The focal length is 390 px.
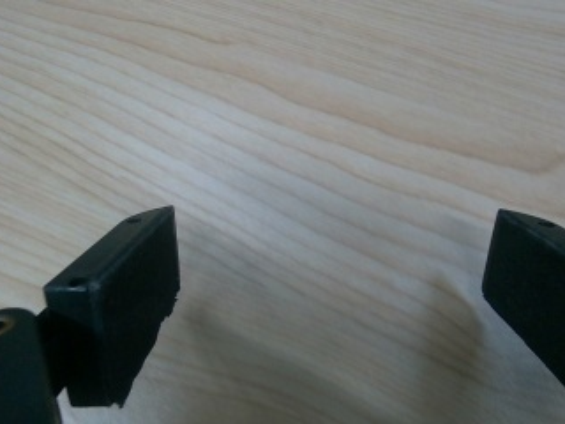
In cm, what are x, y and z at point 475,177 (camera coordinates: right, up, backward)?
(6.3, 1.1, -12.4)

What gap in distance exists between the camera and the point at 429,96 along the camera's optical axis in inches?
5.57

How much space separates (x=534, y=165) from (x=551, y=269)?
0.227 ft

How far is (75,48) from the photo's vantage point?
0.533 ft

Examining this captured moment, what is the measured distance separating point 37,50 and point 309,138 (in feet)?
0.41

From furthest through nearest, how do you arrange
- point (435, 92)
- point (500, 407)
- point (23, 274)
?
point (435, 92) → point (23, 274) → point (500, 407)

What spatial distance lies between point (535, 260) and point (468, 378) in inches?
1.54

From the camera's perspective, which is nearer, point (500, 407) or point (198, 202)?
point (500, 407)

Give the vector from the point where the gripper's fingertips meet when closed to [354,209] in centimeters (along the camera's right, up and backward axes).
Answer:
(1.1, 0.7, -0.8)

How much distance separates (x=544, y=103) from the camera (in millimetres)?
138

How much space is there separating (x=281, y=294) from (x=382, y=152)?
59 millimetres

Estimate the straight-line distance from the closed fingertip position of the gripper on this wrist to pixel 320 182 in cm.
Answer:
2.1

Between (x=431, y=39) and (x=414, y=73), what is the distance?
0.072 ft

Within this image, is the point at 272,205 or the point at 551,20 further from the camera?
the point at 551,20

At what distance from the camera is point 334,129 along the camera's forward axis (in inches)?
5.33

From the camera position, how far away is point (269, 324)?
104 mm

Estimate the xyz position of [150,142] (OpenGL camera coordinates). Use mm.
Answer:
(-46, 25, -136)

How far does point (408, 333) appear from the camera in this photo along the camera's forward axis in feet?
0.33

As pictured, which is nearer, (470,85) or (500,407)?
(500,407)

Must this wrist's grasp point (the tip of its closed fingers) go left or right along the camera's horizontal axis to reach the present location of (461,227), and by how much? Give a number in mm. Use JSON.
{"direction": "right", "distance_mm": 43}

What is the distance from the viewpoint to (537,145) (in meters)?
0.13

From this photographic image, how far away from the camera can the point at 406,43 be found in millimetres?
156

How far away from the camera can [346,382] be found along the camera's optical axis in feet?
0.32

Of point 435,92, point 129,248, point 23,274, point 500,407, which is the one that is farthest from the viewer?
point 435,92

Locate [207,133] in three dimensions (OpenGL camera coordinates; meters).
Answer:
(-0.027, 0.028, -0.137)

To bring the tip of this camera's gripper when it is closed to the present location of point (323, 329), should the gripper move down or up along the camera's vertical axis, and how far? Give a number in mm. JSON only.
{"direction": "down", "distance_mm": 25}
